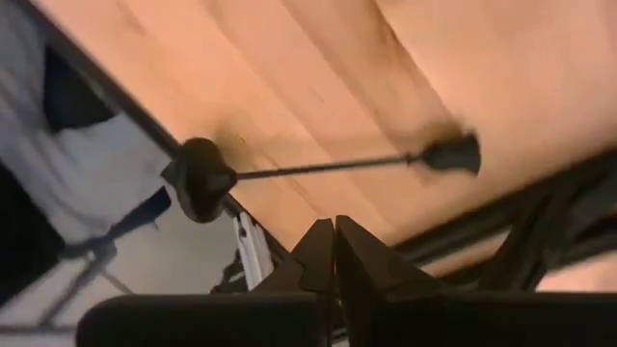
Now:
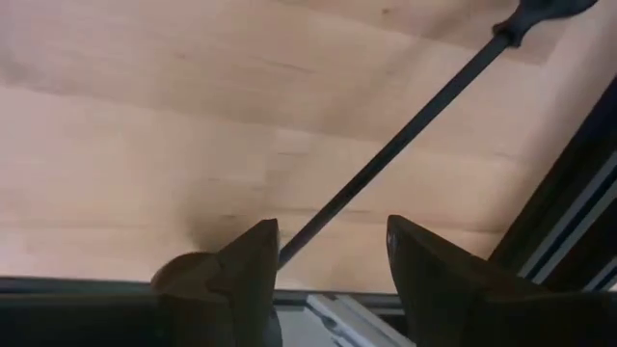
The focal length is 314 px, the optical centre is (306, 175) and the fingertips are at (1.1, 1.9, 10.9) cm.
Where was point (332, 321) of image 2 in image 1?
[244, 233]
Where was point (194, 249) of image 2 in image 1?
[210, 139]
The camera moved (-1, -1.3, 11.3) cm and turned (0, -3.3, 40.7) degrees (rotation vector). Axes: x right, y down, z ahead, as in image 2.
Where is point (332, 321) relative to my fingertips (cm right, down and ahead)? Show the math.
Match in image 1: (244, 233)
Lens distortion: small
Without the rotation = (244, 233) rotated by (0, 3.3, -40.7) degrees = (313, 253)
Shift in y = 253 - 321 = -68 px
Pixels from centre = 253 - 175 = 78 px
Depth = (focal length · move down - pixels from centre · move ahead) / shift = (314 · (-1.3) - 78 · 11.3) / (-68) = (-408.2 - 881.4) / (-68) = -1289.6 / (-68) = 19.0 cm
Right of the camera = (x - centre x) · depth / focal length = (332 - 306) · 19.0 / 314 = 1.6 cm
Down from the camera = (y - centre y) · depth / focal length = (321 - 175) · 19.0 / 314 = 8.8 cm
Offset = (right, down, depth) - fingertips = (1.6, 8.8, 19.0) - (1.1, 1.9, 10.9) = (0.5, 6.9, 8.1) cm
Between the fingers? no
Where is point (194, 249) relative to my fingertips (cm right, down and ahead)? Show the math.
Match in image 1: (210, 139)
Lens distortion: small
Without the rotation = (210, 139) rotated by (0, 3.3, -40.7) degrees = (228, 204)
Shift in y = 204 - 249 = -45 px
Pixels from centre = 204 - 175 = 29 px
Depth = (focal length · move down - pixels from centre · move ahead) / shift = (314 · (-1.3) - 29 · 11.3) / (-45) = (-408.2 - 327.7) / (-45) = -735.9 / (-45) = 16.4 cm
Right of the camera = (x - centre x) · depth / focal length = (194 - 306) · 16.4 / 314 = -5.8 cm
Down from the camera = (y - centre y) · depth / focal length = (249 - 175) · 16.4 / 314 = 3.9 cm
Offset = (right, down, depth) - fingertips = (-5.8, 3.9, 16.4) - (1.1, 1.9, 10.9) = (-6.9, 2.0, 5.5) cm
Between the fingers? no
